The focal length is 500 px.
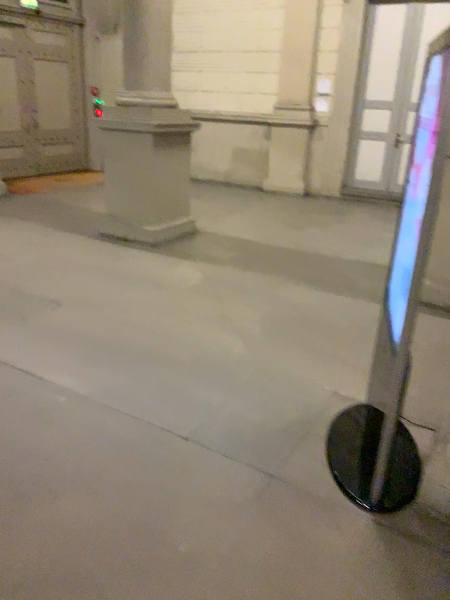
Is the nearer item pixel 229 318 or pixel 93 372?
pixel 93 372

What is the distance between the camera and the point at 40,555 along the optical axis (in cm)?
181

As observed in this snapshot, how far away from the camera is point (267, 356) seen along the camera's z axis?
11.0 ft

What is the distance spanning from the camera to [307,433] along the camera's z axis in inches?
101

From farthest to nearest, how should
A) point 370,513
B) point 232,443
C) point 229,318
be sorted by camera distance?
1. point 229,318
2. point 232,443
3. point 370,513

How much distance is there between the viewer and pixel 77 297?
416 centimetres

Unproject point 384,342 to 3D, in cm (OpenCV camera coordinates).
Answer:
(114, 35, 355)

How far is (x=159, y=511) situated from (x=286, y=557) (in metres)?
0.53

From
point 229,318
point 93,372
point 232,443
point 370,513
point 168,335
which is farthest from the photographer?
point 229,318

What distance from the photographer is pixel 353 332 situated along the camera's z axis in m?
3.75

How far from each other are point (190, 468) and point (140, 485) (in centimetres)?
24

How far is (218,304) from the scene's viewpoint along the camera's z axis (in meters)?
4.17

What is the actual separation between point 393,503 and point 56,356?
2161mm

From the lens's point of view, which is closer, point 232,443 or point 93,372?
point 232,443

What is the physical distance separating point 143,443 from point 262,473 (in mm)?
599

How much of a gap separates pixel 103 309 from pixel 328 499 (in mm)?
2418

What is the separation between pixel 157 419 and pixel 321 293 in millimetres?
2378

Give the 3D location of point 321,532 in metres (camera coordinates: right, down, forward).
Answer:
(0.38, 0.94, 1.97)

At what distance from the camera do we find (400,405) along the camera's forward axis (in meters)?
2.17

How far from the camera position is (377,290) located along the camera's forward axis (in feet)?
15.2

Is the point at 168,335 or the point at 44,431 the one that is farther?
the point at 168,335

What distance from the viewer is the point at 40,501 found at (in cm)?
205

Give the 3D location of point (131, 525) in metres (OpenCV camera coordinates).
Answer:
(-0.36, 0.91, 1.96)
